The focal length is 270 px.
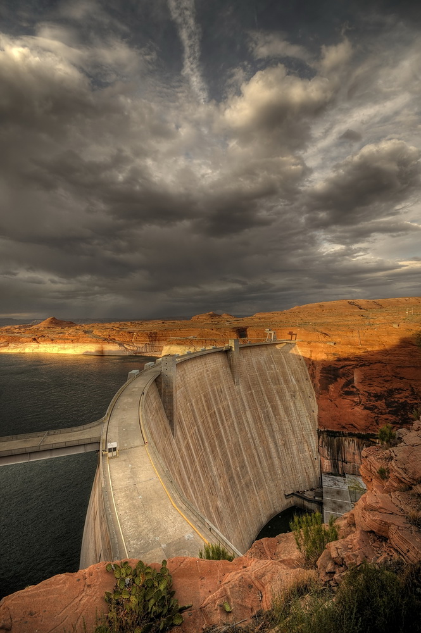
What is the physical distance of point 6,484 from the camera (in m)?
26.9

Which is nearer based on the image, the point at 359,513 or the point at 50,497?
the point at 359,513

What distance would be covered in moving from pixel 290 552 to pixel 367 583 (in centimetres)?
1386

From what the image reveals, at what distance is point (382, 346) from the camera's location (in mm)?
39000

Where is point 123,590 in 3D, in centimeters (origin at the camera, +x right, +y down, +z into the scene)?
(-192, 602, 594)

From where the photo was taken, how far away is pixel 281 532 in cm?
2814

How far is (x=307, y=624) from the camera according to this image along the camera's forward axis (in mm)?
4473

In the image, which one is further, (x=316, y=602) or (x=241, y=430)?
(x=241, y=430)

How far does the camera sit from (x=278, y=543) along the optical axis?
1859 cm

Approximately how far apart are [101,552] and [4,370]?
82.9 m

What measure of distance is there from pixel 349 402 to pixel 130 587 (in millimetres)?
39070

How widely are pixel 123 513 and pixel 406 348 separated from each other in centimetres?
4043

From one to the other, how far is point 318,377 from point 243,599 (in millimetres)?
38823

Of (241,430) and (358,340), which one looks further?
(358,340)

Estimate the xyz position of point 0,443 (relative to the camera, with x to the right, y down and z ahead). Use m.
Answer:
(-13.73, 8.29, 17.69)

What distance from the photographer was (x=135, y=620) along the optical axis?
5.47m

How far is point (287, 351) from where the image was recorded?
44438mm

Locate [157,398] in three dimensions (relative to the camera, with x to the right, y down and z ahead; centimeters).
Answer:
(-432, 673, 2223)

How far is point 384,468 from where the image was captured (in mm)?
15016

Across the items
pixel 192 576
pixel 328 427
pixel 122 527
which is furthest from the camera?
pixel 328 427

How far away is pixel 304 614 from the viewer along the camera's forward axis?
471 centimetres

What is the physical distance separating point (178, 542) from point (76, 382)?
60.2m

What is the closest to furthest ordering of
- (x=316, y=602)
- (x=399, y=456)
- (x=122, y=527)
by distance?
(x=316, y=602) < (x=122, y=527) < (x=399, y=456)
